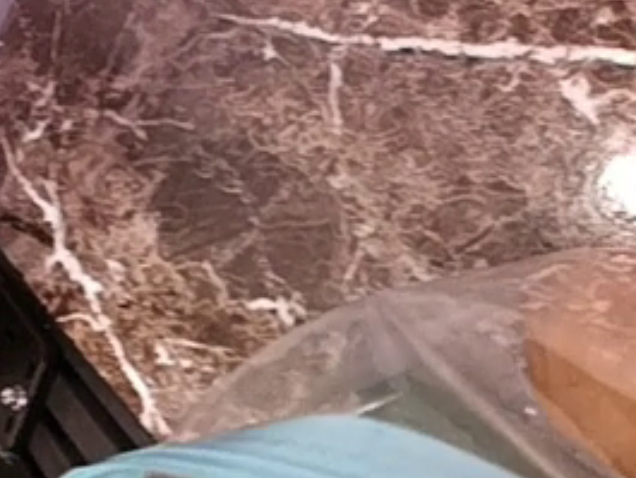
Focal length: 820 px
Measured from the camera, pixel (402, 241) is 28.8 cm away.
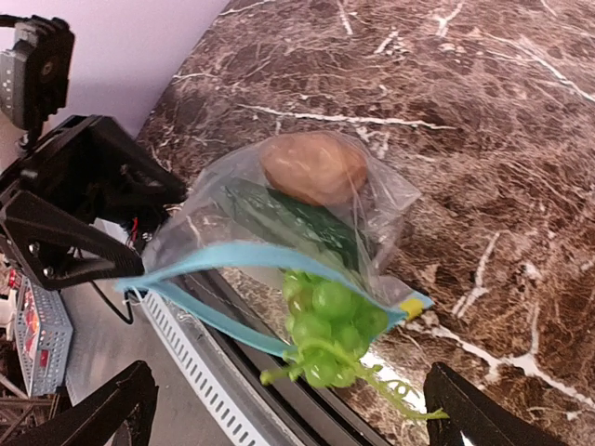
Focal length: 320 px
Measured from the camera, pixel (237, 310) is 31.6 cm away.
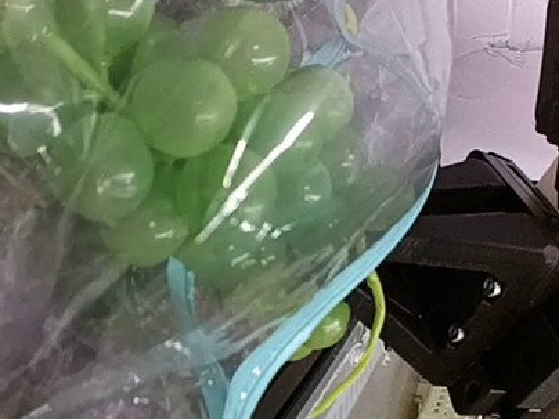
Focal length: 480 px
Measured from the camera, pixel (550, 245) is 13.0 cm away.
